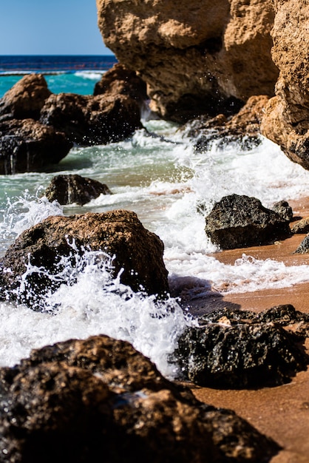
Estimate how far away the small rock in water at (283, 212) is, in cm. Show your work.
Opposite edges: (274, 203), (292, 218)
True span ≈ 24.6 cm
Span in pixels = √((292 - 274)² + (218 - 203)²) = 23 px
Focal length ≈ 590 px
Distance = focal length × true span / span in pixels = 590 × 24.6 / 23 = 631.0 cm
